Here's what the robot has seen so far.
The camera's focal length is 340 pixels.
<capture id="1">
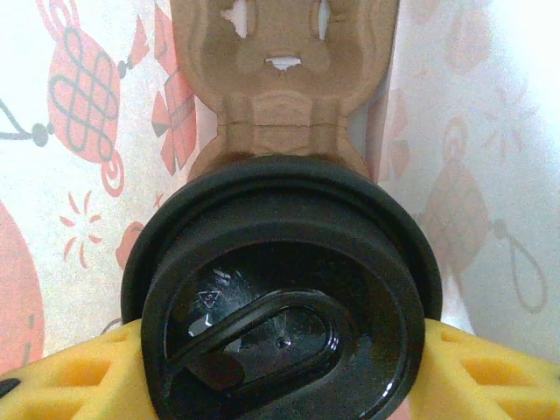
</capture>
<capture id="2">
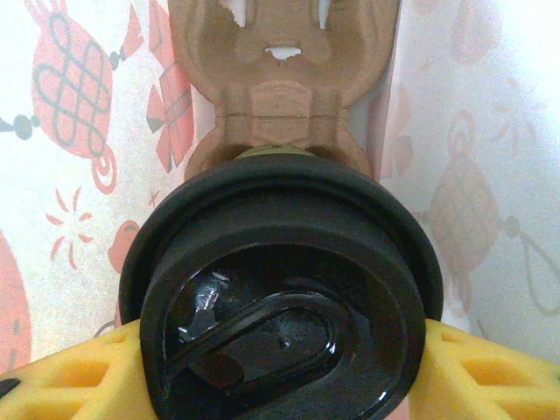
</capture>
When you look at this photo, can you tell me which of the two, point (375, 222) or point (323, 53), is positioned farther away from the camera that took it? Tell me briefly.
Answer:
Looks like point (323, 53).
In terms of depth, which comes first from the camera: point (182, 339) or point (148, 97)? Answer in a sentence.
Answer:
I'd say point (182, 339).
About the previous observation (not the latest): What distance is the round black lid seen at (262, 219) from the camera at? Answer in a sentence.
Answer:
Its depth is about 7.1cm.
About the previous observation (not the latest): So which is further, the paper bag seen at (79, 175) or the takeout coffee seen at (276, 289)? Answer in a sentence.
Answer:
I'd go with the paper bag.
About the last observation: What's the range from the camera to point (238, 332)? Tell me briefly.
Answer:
About 7.7cm from the camera.
